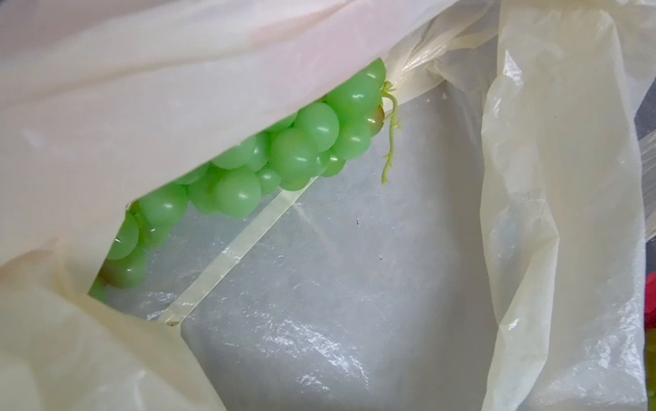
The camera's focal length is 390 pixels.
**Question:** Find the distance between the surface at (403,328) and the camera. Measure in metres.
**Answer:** around 0.217 metres

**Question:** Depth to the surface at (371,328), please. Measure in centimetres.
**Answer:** around 20.6 centimetres

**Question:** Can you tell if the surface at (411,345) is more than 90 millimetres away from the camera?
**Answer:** yes

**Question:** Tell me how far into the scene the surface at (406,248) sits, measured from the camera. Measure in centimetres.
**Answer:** around 23.4 centimetres

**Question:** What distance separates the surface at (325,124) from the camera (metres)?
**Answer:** around 0.135 metres

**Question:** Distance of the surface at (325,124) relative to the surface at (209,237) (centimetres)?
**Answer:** around 7.5 centimetres

